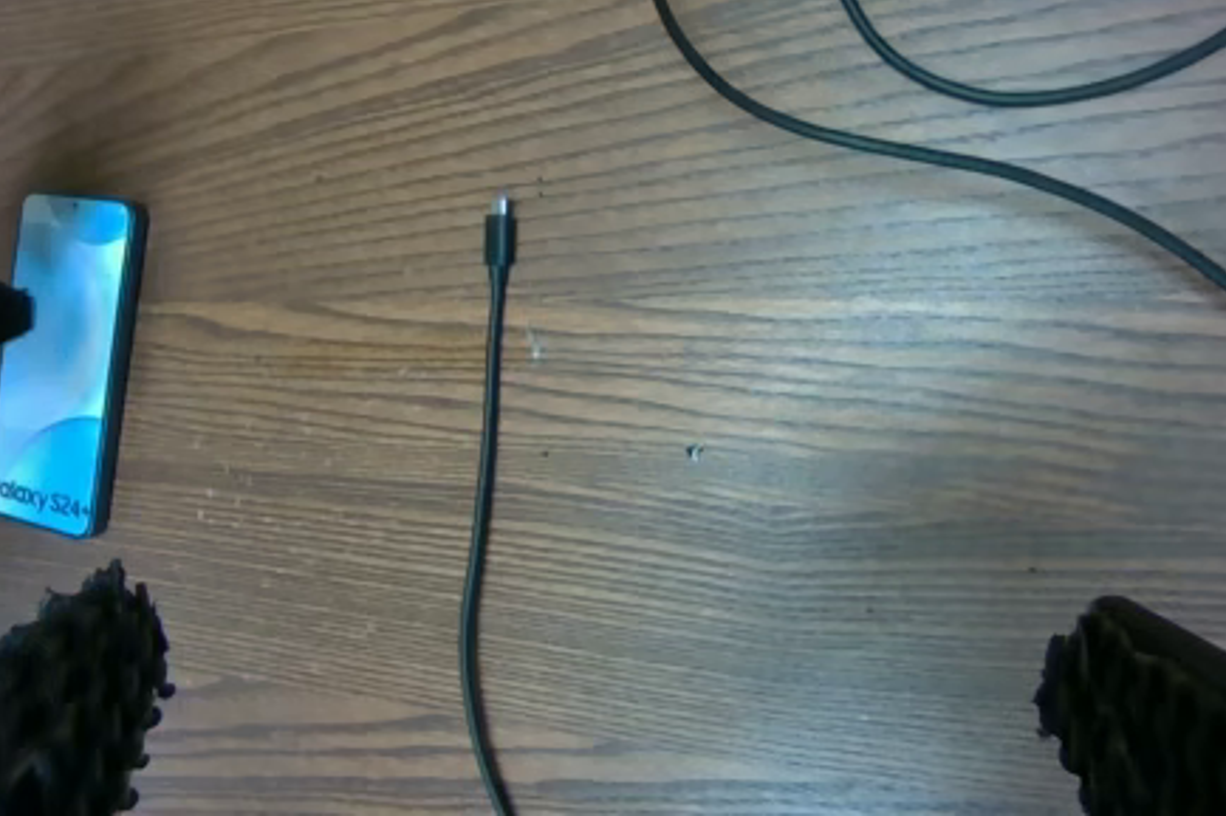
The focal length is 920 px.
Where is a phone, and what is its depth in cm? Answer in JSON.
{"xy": [63, 365], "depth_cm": 42.5}
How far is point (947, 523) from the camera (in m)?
0.30
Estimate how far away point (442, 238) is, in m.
0.37
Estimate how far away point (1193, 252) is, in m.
0.28
